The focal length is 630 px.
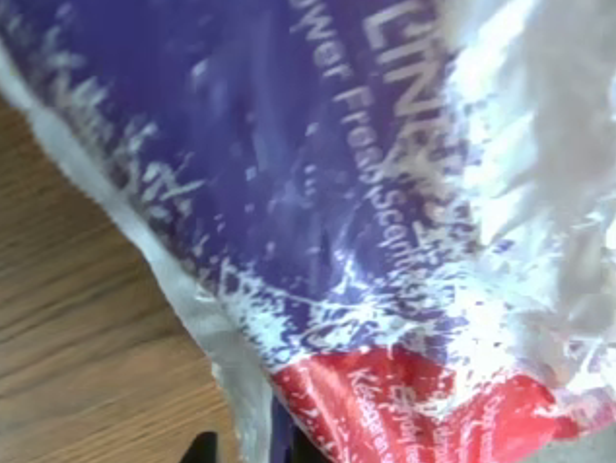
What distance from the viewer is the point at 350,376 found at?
87mm

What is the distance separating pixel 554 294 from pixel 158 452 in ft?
0.391

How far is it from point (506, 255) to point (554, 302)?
12 millimetres

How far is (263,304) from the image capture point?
7.8 cm

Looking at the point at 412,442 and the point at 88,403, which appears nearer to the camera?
the point at 412,442

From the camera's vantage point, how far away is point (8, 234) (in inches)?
4.76

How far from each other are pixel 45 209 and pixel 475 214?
8.3cm

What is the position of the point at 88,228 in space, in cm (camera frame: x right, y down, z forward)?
(-4.5, -0.1, 12.6)

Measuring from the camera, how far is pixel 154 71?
64 millimetres

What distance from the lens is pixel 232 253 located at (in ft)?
0.242

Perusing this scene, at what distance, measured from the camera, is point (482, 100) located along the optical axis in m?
0.073

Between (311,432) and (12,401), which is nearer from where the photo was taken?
(311,432)

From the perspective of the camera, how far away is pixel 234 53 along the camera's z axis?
2.53 inches

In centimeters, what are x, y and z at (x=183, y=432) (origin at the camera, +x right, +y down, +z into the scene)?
(-3.3, 5.4, 16.6)

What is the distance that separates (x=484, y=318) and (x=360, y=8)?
0.147 feet

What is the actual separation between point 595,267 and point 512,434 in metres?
0.032

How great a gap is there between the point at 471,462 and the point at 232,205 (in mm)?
61

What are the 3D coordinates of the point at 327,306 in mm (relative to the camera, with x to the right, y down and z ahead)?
(2, 9, 80)

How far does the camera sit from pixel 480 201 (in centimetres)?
7.8

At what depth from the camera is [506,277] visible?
0.084 meters

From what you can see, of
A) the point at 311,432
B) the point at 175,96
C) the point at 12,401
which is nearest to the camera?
the point at 175,96

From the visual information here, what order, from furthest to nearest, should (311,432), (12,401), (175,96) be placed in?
(12,401) > (311,432) > (175,96)
